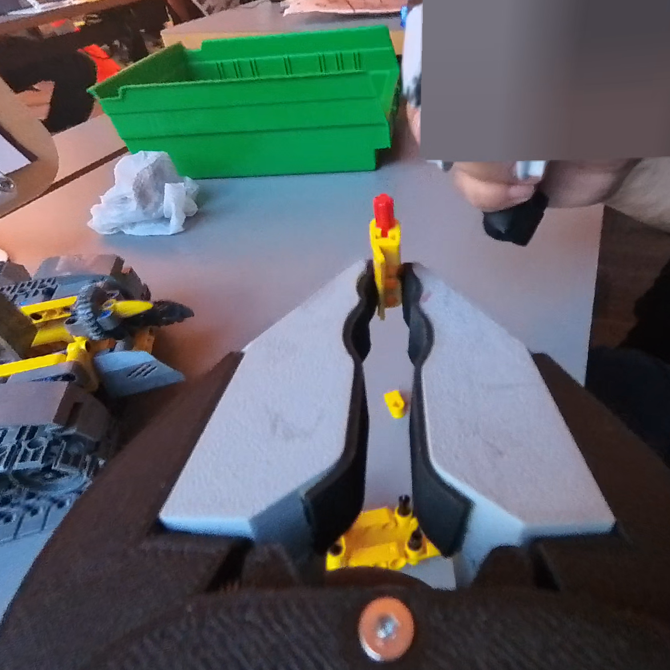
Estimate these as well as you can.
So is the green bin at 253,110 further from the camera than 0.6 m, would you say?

no

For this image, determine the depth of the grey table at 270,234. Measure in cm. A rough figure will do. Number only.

42

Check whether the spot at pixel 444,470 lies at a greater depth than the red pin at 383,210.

no

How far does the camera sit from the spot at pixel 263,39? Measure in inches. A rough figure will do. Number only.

23

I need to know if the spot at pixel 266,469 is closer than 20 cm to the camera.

yes

